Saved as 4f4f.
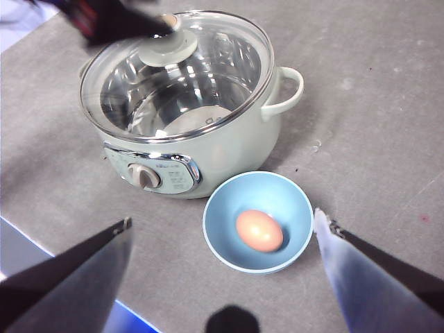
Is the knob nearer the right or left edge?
left
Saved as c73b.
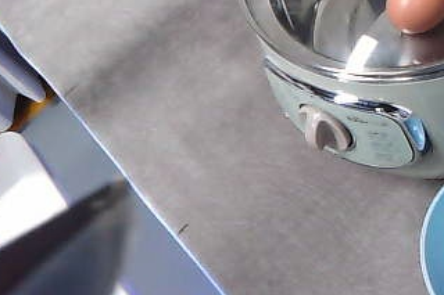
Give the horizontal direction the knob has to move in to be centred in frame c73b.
left
